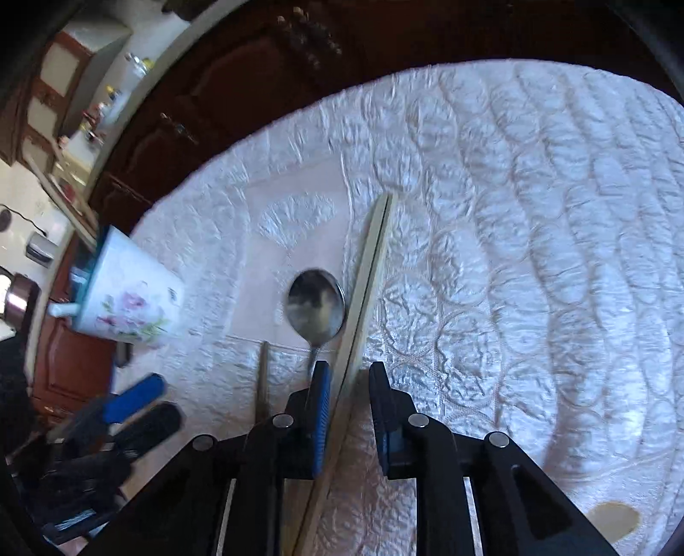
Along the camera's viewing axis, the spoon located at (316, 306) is 14.3 centimeters out.
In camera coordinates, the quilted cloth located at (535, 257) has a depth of 10.8 centimeters.
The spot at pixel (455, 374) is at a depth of 11.0 centimeters.
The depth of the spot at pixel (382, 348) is 13.1 centimeters.
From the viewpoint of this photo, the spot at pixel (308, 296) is 14.5 centimeters away.
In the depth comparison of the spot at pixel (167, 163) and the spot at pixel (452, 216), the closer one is the spot at pixel (452, 216).
